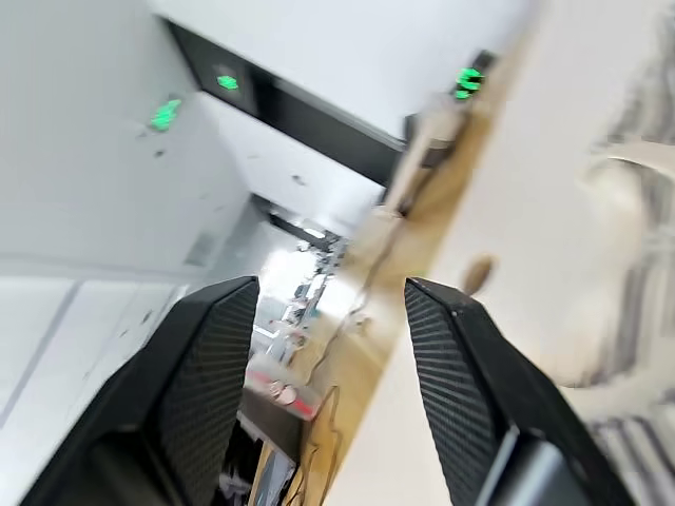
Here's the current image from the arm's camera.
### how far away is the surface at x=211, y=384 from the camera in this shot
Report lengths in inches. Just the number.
2.8

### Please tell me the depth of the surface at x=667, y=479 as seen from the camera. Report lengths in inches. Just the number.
4.3

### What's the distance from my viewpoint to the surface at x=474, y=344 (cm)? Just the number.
6.4

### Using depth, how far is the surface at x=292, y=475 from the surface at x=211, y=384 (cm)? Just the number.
61.4

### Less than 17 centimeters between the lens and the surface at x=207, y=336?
yep

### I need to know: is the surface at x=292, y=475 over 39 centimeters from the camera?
yep

